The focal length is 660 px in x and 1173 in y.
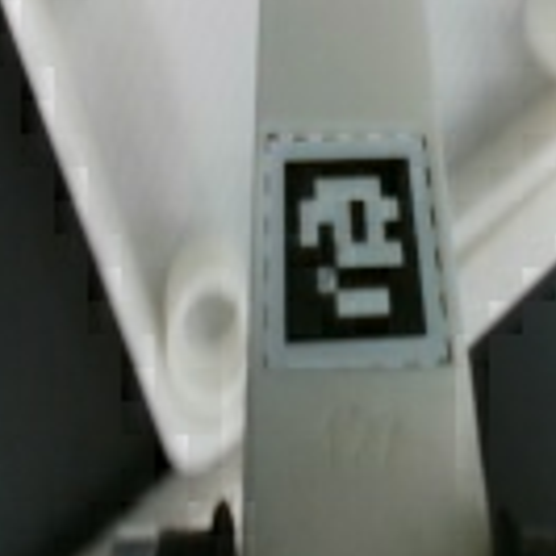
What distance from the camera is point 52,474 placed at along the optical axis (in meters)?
0.280

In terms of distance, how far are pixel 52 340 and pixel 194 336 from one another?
55 millimetres

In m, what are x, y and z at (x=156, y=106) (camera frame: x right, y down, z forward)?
(-0.045, -0.036, 0.248)

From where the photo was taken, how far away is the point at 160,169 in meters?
0.253

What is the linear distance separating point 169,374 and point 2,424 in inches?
2.70

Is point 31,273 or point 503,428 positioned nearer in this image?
point 31,273

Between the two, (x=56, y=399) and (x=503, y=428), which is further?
(x=503, y=428)

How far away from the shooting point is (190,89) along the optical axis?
24.8 cm

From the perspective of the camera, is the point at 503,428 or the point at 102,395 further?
the point at 503,428

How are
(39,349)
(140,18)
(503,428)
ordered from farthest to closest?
(503,428) → (39,349) → (140,18)

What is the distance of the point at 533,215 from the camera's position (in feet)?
0.848

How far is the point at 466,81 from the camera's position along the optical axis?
265 mm

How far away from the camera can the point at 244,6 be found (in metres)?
0.243

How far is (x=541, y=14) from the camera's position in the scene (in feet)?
0.861

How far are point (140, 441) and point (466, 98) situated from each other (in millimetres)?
158

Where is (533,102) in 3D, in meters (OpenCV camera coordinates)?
(0.109, -0.042, 0.273)

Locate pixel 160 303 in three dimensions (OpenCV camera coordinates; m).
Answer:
(-0.046, 0.005, 0.263)

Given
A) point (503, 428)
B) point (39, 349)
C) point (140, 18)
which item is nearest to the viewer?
point (140, 18)

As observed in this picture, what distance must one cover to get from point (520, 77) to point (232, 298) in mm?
131

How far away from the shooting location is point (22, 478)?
10.95 inches

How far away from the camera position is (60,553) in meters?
0.289

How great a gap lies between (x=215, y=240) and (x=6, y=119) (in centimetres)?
7.8
